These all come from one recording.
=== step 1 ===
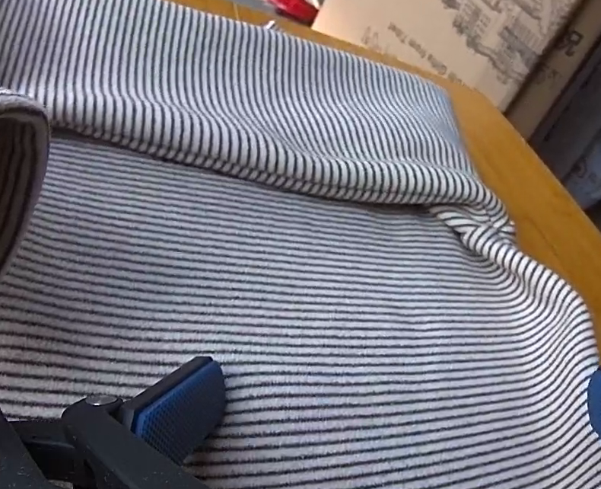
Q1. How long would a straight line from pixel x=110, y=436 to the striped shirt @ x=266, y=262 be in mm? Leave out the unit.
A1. 125

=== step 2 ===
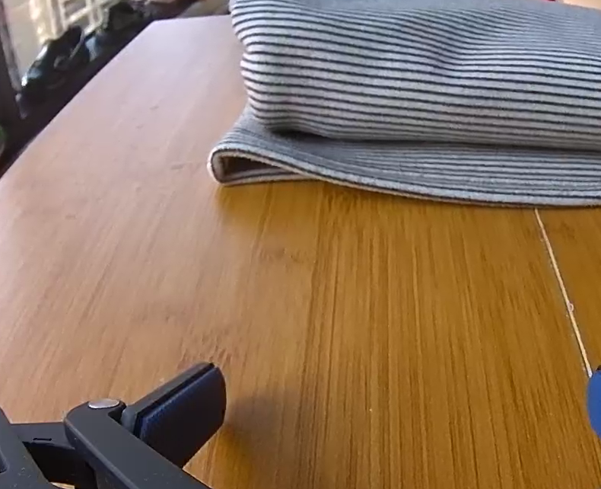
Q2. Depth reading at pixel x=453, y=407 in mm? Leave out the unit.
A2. 154

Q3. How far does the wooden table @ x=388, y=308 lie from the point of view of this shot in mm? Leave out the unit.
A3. 187

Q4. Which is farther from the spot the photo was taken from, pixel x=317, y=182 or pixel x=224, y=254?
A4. pixel x=317, y=182

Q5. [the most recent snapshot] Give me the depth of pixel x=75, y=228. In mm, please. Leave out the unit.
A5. 240

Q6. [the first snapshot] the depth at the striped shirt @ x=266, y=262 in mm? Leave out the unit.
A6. 207

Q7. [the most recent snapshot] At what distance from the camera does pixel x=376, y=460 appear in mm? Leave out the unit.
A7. 144

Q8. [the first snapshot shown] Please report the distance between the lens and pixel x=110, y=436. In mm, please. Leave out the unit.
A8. 87

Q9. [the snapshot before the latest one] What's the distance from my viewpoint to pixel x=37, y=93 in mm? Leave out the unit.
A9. 201

